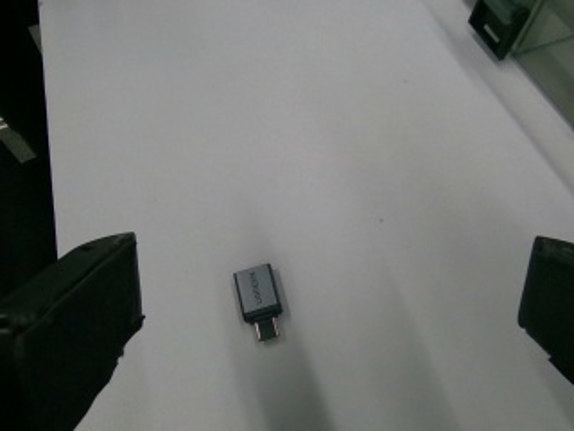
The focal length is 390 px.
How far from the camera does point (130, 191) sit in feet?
0.58

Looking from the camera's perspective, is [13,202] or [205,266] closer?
[205,266]

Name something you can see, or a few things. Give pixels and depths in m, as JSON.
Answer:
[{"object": "small grey USB adapter", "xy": [257, 297], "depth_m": 0.141}, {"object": "white table", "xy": [269, 108], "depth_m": 0.187}]

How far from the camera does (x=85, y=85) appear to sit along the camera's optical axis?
20.8 centimetres

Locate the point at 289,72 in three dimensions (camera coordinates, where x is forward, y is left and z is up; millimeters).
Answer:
(195, -1, 71)

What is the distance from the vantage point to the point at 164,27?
0.719ft

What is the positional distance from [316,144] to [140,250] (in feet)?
0.29

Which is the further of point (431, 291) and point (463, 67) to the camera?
point (463, 67)

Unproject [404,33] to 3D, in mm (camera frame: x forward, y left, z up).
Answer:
(197, -60, 93)

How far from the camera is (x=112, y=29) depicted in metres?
0.22

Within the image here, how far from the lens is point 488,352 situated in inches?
5.17

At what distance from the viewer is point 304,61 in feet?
0.65

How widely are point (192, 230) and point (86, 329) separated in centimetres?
9.5

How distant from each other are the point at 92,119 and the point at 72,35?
6.9 centimetres

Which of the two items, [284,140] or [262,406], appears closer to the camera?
[262,406]

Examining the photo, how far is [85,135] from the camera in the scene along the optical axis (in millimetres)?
193

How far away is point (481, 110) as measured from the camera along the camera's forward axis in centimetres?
17.3

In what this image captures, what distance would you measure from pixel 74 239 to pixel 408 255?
14.0 centimetres
